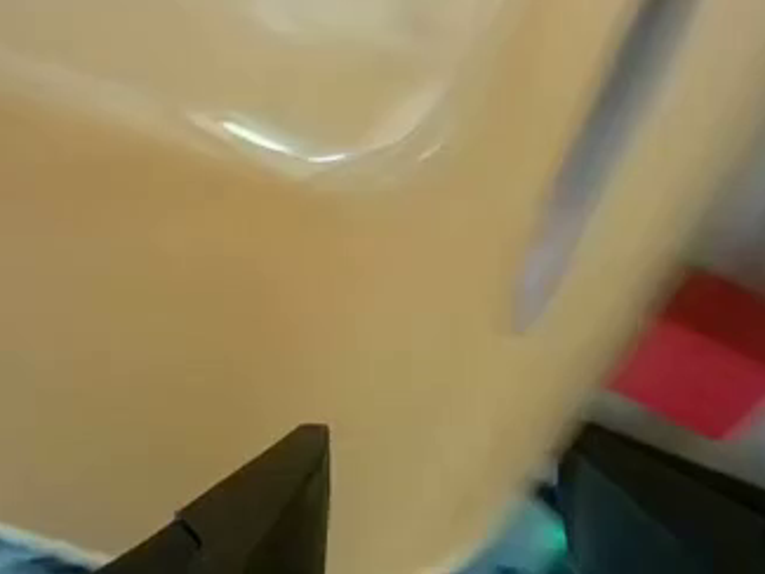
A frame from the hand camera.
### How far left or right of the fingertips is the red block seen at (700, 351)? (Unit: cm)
Right by 7.0 centimeters

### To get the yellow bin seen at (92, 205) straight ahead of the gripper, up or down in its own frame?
Up

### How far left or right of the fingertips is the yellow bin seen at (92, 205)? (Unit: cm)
Left by 8.0 centimeters

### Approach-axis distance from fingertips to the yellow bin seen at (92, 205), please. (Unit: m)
About 0.087 meters

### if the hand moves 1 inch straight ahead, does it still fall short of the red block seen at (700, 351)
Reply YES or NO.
YES

